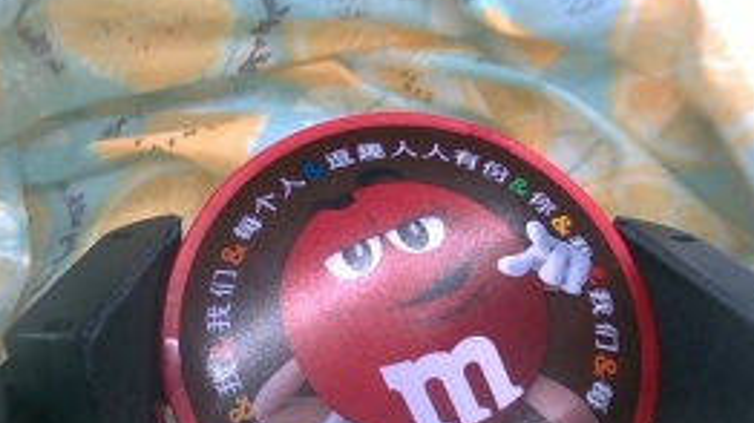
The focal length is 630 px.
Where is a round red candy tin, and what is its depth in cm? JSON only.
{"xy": [412, 340], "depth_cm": 8.0}
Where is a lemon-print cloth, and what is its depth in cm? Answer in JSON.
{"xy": [10, 96], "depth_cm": 15.7}
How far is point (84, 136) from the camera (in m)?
0.17
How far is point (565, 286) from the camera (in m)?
0.09
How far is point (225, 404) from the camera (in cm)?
7.6
